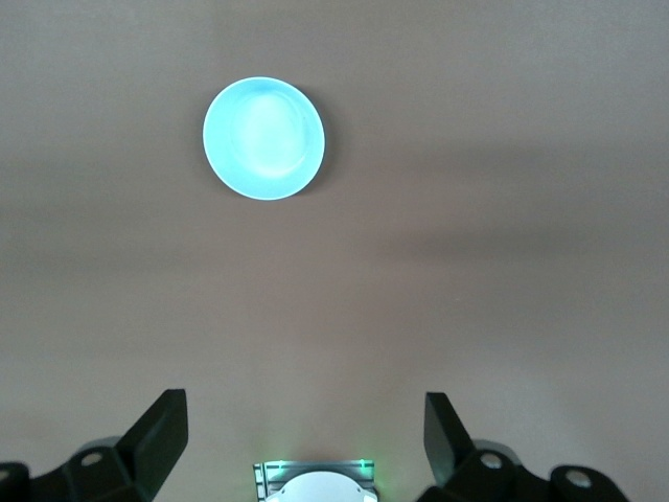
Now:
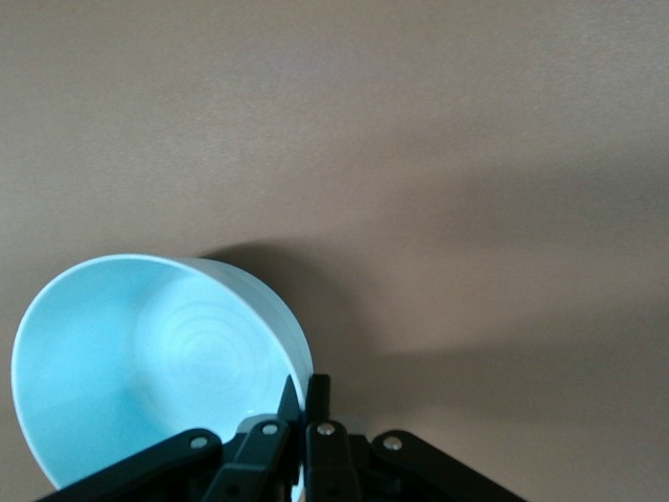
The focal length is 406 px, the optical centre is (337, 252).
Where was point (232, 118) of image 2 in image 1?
[295, 40]
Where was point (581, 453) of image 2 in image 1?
[406, 195]
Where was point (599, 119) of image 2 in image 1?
[427, 69]
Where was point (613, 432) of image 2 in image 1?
[417, 187]
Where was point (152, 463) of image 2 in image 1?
on the gripper
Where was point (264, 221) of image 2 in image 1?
[301, 87]
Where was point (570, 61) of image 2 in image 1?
[421, 46]
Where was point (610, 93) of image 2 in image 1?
[431, 61]
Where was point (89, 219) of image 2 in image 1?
[217, 73]
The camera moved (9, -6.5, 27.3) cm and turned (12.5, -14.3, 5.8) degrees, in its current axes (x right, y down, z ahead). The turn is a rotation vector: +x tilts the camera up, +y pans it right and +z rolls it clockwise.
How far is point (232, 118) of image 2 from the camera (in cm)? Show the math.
Same point in image 1: (295, 40)
Lens distortion: small
Without the rotation = (295, 40) rotated by (-12.5, 14.3, -5.8) degrees = (381, 143)
Shift in x = 381 - 232 = 149 px
Pixels from centre = 381 - 337 = 44 px
Depth = (focal length * move right - pixels from centre * move ahead) / shift = (406 * 9 - 44 * 27.3) / 149 = (3654 - 1201.2) / 149 = 2452.8 / 149 = 16.5 cm
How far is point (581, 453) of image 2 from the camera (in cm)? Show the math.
Same point in image 1: (406, 195)
Lens distortion: small
Without the rotation = (406, 195) rotated by (-12.5, 14.3, -5.8) degrees = (514, 271)
Shift in y = 271 - 453 = -182 px
Pixels from centre = 271 - 252 = 19 px
Depth = (focal length * move down - pixels from centre * move ahead) / shift = (406 * (-6.5) - 19 * 27.3) / (-182) = (-2639 - 518.7) / (-182) = -3157.7 / (-182) = 17.3 cm
